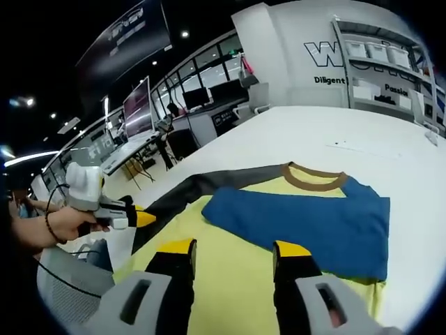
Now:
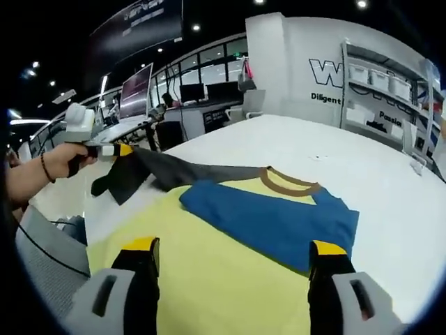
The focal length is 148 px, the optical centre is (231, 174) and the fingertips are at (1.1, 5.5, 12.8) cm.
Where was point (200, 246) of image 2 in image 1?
[229, 260]
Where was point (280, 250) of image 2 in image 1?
[316, 254]
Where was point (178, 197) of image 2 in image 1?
[200, 210]
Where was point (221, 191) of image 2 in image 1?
[245, 197]
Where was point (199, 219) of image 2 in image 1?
[224, 231]
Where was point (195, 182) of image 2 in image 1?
[216, 191]
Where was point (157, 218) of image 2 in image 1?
[181, 235]
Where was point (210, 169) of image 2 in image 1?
[229, 175]
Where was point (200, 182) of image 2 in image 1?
[221, 190]
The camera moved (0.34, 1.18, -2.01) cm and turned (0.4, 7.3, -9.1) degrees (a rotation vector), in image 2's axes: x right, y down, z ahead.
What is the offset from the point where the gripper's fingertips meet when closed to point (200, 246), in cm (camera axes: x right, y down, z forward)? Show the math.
Match in image 1: (229, 260)
Lens distortion: too large to triangulate
Depth by eye ~ 18.9 cm
Right of the camera ~ -4.5 cm
Down from the camera ~ 10.2 cm
From the fingertips = (right, down, depth) - fingertips = (-4.5, 10.2, 18.9) - (1.1, 5.5, 12.8) = (-5.6, 4.7, 6.1) cm
Between the fingers? no
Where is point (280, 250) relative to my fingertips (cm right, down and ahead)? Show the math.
Match in image 1: (316, 254)
Lens distortion: too large to triangulate
Depth by eye ~ 17.0 cm
Right of the camera ~ 6.5 cm
Down from the camera ~ 10.2 cm
From the fingertips = (right, down, depth) - fingertips = (6.5, 10.2, 17.0) - (1.1, 5.5, 12.8) = (5.4, 4.7, 4.2) cm
Between the fingers? no
